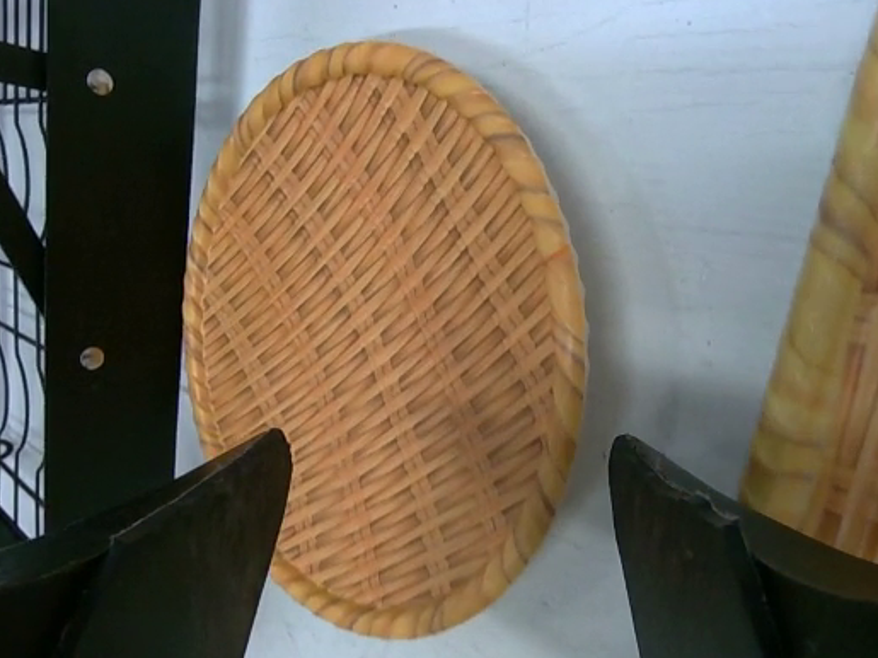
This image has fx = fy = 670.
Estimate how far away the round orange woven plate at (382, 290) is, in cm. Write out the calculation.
Actual size ≈ 17.0 cm
Opposite edges: (384, 43), (384, 634)
Apparent size = 634 − 43 = 591 px
Depth = focal length × actual size ÷ apparent size = 670 × 17.0 ÷ 591 = 19.3 cm
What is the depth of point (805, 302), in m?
0.12
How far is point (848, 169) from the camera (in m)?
0.11
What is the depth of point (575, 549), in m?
0.18
